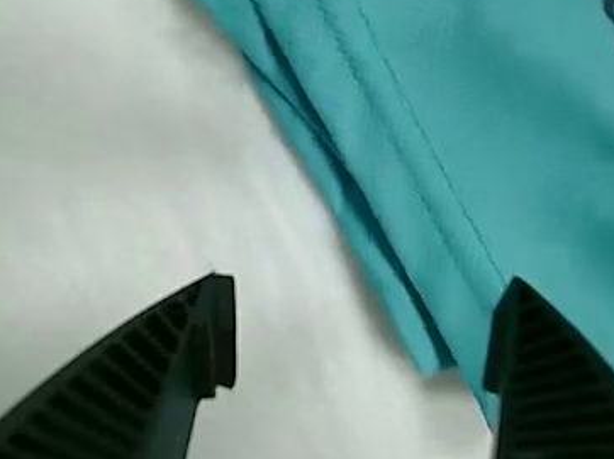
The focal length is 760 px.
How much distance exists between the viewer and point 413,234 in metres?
0.175

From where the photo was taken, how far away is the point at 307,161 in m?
0.172

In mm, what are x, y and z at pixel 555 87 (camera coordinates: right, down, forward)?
(53, -30, 165)

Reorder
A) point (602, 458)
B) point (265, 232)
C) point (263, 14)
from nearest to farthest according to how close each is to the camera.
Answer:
point (602, 458) < point (263, 14) < point (265, 232)

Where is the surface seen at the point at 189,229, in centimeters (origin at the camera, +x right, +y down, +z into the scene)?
(-2.8, 0.0, 17.9)

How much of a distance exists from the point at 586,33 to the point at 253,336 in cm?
10.3

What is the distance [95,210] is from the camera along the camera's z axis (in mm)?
176

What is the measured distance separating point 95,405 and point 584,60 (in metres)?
0.122

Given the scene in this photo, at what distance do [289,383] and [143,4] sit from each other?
0.331 feet

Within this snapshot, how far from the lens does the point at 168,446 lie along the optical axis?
0.104m

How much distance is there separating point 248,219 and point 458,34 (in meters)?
0.062

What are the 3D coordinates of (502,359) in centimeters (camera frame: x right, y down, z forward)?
(2.7, 1.8, 11.0)

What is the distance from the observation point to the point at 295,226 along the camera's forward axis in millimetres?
179

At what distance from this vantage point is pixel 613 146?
0.171 metres

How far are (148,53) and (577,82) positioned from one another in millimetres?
91

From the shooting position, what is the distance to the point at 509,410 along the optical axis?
9.8cm

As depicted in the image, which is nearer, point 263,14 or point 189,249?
point 263,14

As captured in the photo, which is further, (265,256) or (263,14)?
(265,256)

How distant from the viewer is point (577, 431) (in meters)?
0.094

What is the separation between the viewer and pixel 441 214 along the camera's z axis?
6.82 inches

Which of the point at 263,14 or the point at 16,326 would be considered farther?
the point at 16,326

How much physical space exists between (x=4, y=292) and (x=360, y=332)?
88mm

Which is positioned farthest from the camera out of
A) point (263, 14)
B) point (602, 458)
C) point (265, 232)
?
point (265, 232)
